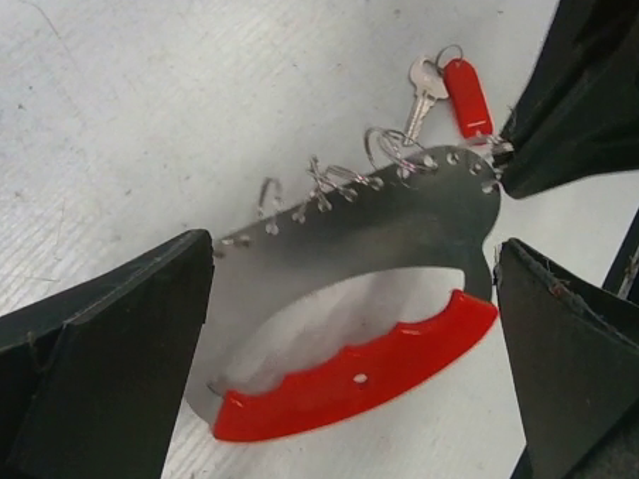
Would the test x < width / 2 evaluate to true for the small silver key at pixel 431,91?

No

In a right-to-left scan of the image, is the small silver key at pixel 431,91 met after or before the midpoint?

Before

